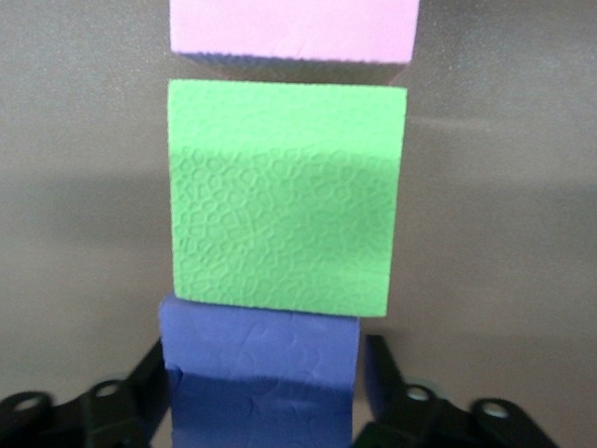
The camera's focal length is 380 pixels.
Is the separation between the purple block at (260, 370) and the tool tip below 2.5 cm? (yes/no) no
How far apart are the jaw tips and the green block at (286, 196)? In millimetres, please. 93 mm
